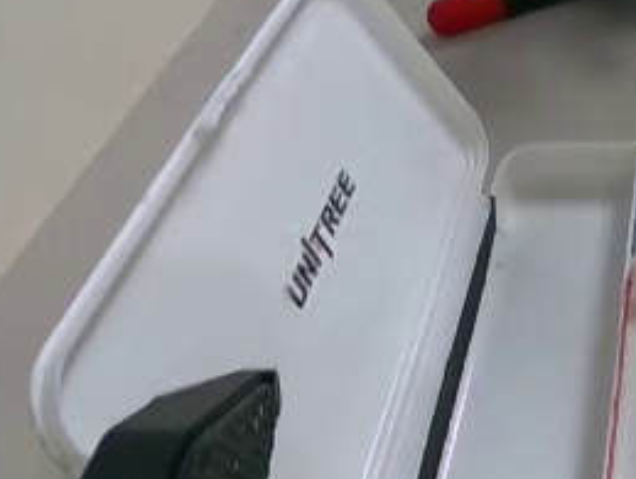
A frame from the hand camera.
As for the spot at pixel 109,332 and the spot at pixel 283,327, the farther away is the spot at pixel 283,327.
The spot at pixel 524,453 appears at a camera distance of 24 cm.
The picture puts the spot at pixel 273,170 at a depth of 23 cm.
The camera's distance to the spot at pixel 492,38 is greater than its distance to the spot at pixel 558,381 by 15 cm.
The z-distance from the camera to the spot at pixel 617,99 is 35 cm.
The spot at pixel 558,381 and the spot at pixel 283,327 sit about 8 cm from each other.
